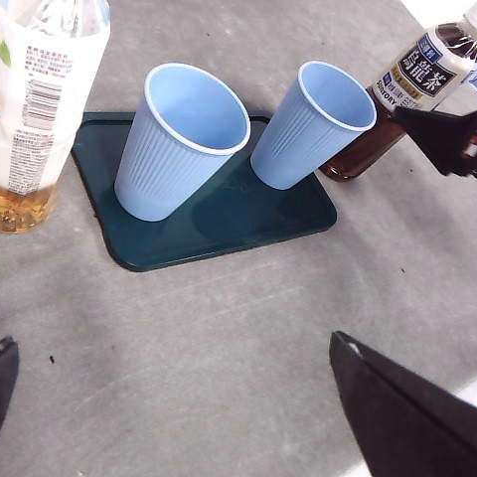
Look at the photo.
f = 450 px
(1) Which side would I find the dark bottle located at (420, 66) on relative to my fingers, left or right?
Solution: Right.
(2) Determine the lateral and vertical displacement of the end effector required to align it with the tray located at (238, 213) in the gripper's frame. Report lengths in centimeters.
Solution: 6.1cm to the right / 5.9cm down.
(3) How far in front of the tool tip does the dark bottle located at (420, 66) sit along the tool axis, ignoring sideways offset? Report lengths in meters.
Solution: Around 0.330m.
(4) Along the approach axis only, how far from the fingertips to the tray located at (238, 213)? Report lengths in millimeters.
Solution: Around 315mm.
